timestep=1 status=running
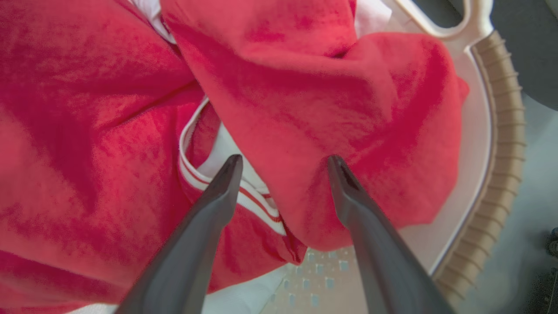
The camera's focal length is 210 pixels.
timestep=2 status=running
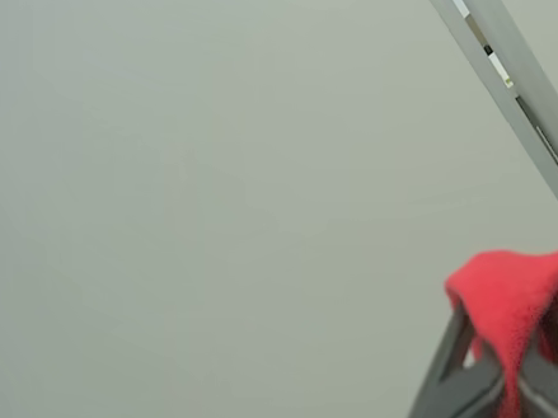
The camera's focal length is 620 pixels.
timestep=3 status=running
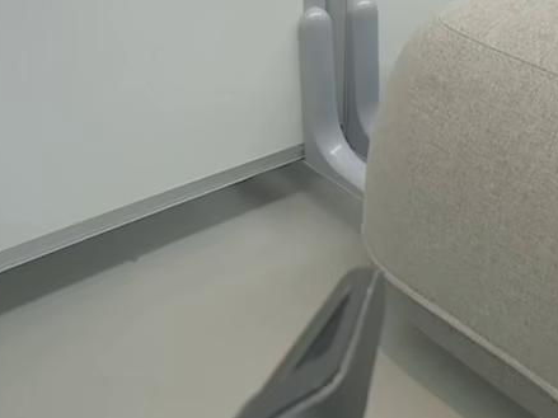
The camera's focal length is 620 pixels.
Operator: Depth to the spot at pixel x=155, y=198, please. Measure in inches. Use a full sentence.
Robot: Seen from the camera, the spot at pixel x=155, y=198 lies at a depth of 29.0 inches.
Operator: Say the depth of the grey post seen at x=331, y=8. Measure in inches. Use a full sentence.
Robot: From the lens, the grey post seen at x=331, y=8 is about 29.9 inches away.
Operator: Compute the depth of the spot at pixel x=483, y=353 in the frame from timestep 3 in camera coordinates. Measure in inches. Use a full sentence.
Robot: From where the picture was taken, the spot at pixel x=483, y=353 in the frame from timestep 3 is about 18.4 inches away.
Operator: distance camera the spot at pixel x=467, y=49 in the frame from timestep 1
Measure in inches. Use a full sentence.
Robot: The range from the camera to the spot at pixel x=467, y=49 in the frame from timestep 1 is 3.9 inches.
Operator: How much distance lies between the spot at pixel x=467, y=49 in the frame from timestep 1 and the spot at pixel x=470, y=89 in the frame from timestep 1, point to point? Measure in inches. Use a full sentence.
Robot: A straight line from the spot at pixel x=467, y=49 in the frame from timestep 1 to the spot at pixel x=470, y=89 in the frame from timestep 1 would be 0.8 inches long.
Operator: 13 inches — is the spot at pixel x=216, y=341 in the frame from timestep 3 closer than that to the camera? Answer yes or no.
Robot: no
